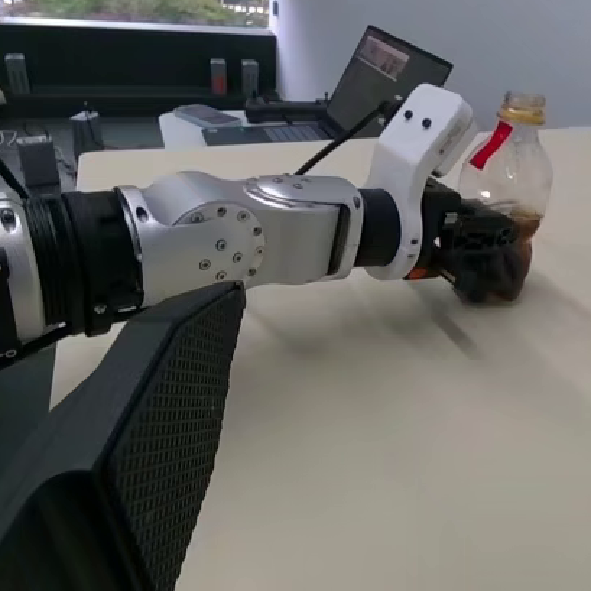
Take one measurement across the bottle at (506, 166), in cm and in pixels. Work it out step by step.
True size ~ 14.7 cm
Edge pixels: (492, 300), (515, 93)
Size in the image = sqrt((515 - 492)**2 + (300 - 93)**2) = 208 px
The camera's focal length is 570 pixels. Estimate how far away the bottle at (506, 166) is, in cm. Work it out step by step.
Distance from the camera = focal length * true size / size in the image = 570 * 14.7 / 208 = 40.3 cm
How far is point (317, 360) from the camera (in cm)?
34.7
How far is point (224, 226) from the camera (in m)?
0.270
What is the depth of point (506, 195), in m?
0.390
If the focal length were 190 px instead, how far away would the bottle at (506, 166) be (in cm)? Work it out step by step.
Distance from the camera = focal length * true size / size in the image = 190 * 14.7 / 208 = 13.4 cm
